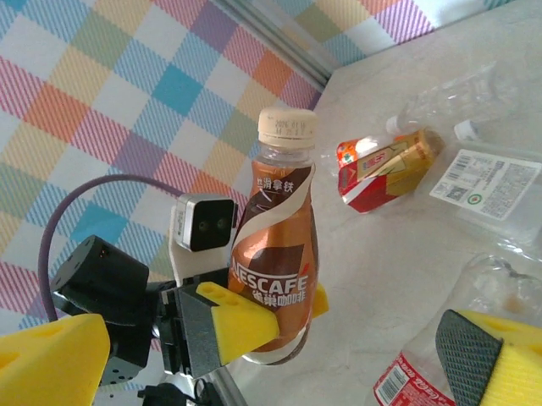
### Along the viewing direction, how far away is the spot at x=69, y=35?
642 mm

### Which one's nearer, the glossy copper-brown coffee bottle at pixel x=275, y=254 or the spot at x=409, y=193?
the glossy copper-brown coffee bottle at pixel x=275, y=254

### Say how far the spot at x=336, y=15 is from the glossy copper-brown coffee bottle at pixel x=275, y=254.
643 mm

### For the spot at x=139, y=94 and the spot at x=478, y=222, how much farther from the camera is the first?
366 mm

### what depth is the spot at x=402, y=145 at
411 mm

